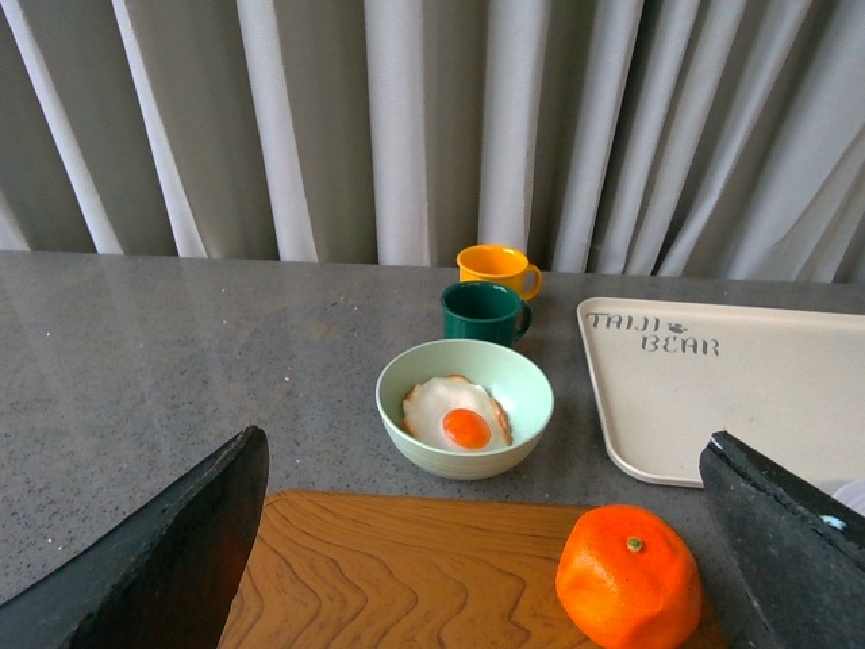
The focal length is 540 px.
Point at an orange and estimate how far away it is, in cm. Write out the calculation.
Pixel: (629, 587)
Endpoints: (557, 576), (698, 576)
Size in the image = 698 - 557 = 141 px
True size ≈ 6.9 cm
Depth = focal length × true size / size in the image = 540 × 6.9 / 141 = 26.4 cm
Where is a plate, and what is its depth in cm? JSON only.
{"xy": [683, 372], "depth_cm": 50.3}
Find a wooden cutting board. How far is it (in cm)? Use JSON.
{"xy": [346, 568], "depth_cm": 31.5}
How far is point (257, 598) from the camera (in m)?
0.296
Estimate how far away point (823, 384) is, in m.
0.490
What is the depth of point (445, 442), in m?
0.389
